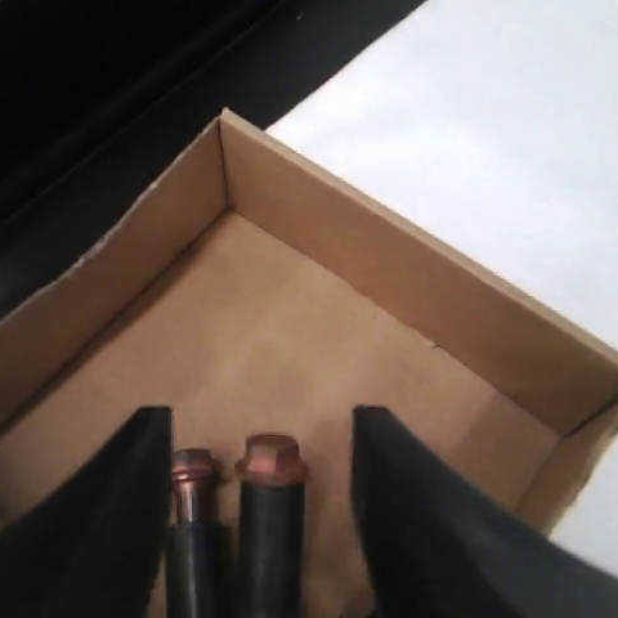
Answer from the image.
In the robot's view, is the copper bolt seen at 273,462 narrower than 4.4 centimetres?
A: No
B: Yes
B

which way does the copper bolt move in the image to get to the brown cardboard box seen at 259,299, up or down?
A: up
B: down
A

